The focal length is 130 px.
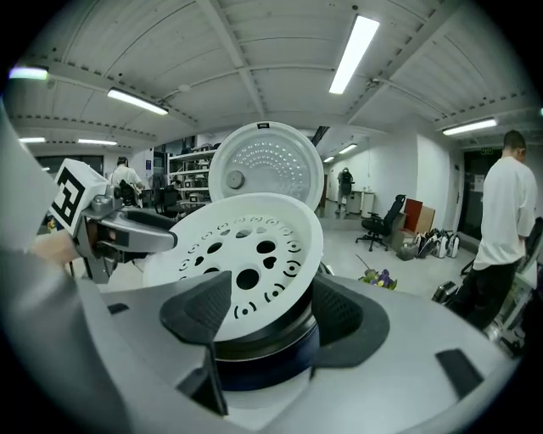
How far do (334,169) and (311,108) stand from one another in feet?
13.156

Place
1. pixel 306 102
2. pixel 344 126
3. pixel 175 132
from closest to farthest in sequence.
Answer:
pixel 306 102
pixel 344 126
pixel 175 132

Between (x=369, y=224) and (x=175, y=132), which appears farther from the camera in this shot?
(x=175, y=132)

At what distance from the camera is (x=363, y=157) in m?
3.510

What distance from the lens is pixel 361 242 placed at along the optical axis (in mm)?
2352

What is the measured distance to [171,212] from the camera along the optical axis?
2573mm

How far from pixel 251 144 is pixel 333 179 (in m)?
6.235

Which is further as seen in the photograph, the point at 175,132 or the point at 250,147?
the point at 175,132

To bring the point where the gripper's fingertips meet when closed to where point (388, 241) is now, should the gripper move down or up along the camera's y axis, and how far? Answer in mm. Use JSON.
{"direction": "down", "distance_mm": 550}

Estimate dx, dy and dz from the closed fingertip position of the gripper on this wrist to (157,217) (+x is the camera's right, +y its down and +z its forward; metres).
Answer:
(-0.194, -0.043, 0.077)

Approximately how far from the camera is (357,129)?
2.559 m

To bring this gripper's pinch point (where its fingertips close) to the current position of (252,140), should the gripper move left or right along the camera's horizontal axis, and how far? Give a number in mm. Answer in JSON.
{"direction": "left", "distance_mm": 36}

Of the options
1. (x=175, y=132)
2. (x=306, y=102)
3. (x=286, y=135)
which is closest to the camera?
(x=286, y=135)

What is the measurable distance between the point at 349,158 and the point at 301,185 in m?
5.490

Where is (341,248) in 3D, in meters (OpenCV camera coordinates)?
(1.344, 0.700, 2.207)

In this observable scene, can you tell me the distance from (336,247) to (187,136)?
4991 mm

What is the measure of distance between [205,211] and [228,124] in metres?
3.555

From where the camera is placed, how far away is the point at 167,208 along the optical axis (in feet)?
8.161

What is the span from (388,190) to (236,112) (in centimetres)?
419.8

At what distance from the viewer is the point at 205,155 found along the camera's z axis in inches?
111.28

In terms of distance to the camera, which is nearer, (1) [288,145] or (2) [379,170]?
(1) [288,145]

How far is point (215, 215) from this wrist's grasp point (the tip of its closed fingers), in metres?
0.151

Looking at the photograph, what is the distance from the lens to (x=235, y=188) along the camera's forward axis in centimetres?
29.4

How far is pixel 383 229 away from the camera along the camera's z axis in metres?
1.965

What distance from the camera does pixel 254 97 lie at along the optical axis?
1864 mm

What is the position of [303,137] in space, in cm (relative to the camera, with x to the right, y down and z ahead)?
(6.9, -15.9, 24.7)

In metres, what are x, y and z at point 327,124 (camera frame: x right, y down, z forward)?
(1.325, -2.075, 2.527)
